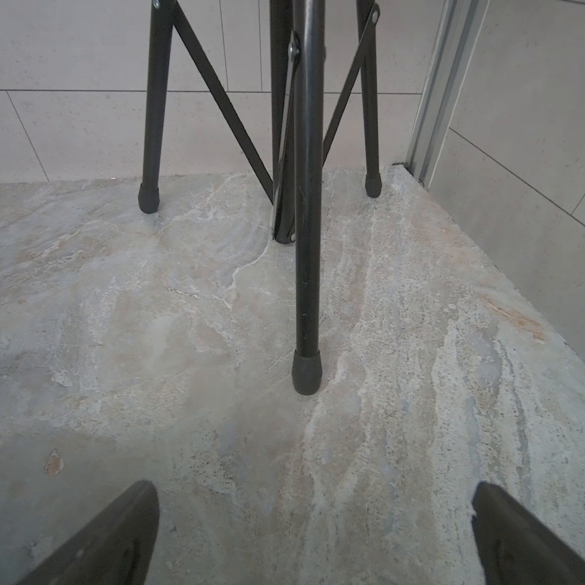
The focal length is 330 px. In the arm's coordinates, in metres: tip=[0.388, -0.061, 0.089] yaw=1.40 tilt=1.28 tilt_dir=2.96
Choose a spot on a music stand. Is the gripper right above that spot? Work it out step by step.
Music stand: pixel (308, 253)
Where the gripper would land: (307, 565)
Offset right in the picture ≈ -0.005 m
Offset up in the picture ≈ 0.106 m
Picture right, in the arm's axes = (cos(yaw), sin(yaw)) = (cos(1.40), sin(1.40)) = (0.170, 0.985)
Picture up, in the arm's axes = (-sin(yaw), cos(yaw)) = (-0.985, 0.170)
Move = offset right × picture right + offset up × picture up = -0.005 × (0.170, 0.985) + 0.106 × (-0.985, 0.170) = (-0.105, 0.013) m
Target = tip + move = (0.388, -0.061) + (-0.105, 0.013) = (0.283, -0.048) m
Distance to move = √((-0.105)² + 0.013²) = 0.106 m
Lined up (within 0.02 m)? 0.106 ≥ 0.02, so no
